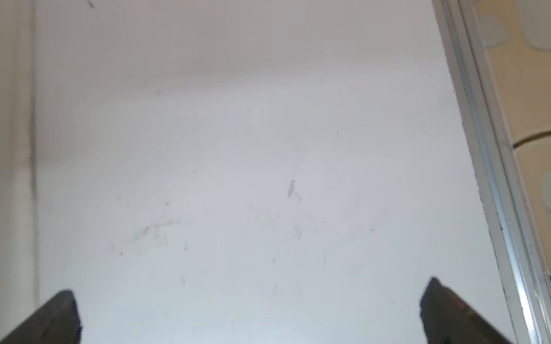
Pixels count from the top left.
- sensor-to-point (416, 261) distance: 32.3 cm
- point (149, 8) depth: 28.4 cm
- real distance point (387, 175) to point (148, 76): 22.3 cm
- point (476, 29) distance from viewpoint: 37.9 cm
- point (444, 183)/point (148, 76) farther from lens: point (444, 183)
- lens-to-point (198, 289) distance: 28.1 cm
